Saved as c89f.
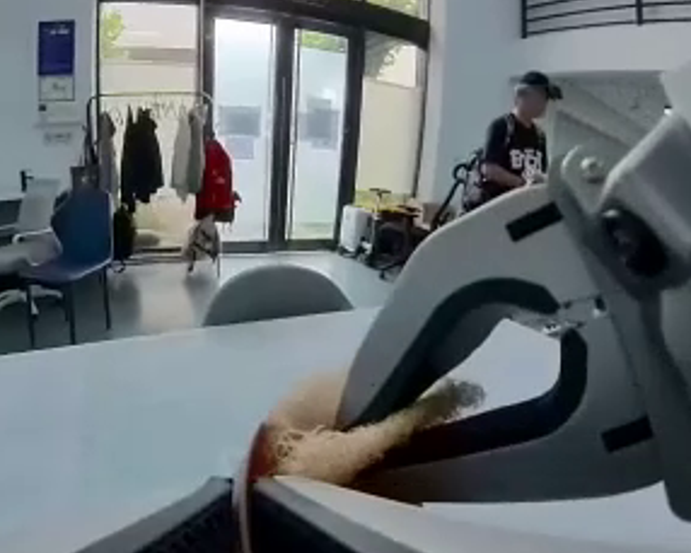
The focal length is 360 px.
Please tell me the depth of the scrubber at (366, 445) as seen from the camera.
0.11 m
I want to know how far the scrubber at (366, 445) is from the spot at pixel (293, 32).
4.17 m
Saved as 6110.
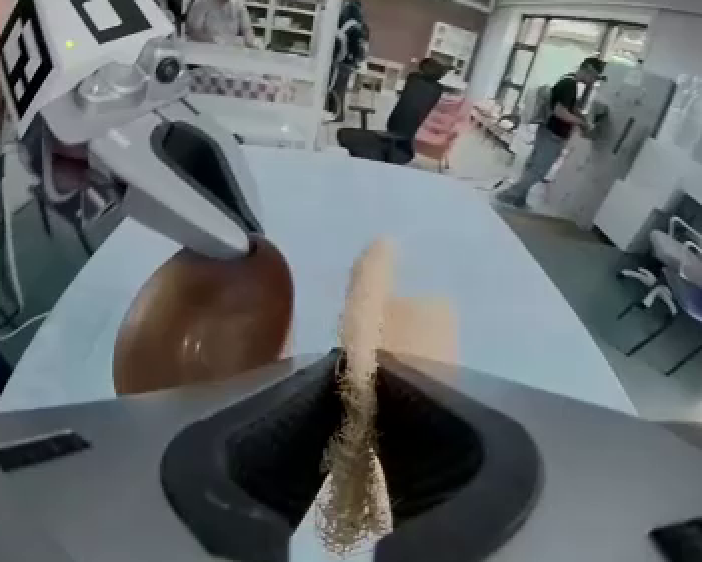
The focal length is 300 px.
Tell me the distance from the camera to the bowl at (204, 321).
0.19 m
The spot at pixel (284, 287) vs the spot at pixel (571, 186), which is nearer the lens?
the spot at pixel (284, 287)
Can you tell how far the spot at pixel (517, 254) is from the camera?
0.50 m
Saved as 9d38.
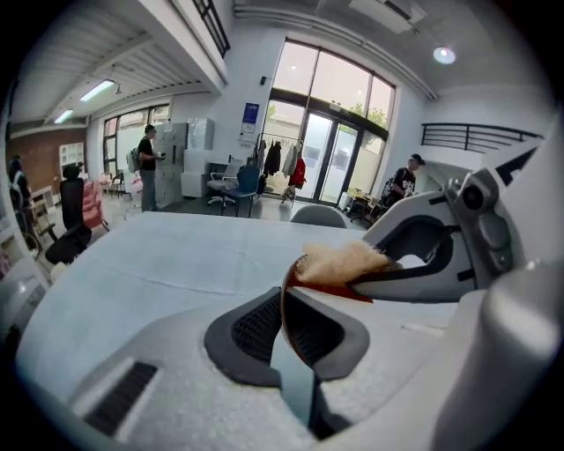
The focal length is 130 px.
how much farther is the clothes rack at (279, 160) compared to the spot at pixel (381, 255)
2.78 m
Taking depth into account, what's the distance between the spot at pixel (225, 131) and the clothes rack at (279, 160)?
1.44 m
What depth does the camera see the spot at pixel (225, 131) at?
2.54 m
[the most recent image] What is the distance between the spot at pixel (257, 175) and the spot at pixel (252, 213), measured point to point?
0.73 m
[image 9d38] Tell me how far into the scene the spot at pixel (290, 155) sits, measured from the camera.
2.74 m
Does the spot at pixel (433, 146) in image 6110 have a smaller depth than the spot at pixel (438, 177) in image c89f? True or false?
true
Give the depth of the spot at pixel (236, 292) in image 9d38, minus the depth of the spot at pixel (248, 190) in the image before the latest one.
0.04 m
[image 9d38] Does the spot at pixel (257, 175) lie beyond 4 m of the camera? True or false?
false
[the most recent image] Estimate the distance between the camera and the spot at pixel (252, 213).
2.45 m
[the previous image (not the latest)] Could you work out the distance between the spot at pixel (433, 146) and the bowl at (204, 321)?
3.15 m
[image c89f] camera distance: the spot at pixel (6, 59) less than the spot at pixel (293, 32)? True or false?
true
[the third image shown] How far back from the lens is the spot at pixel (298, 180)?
3.00 m
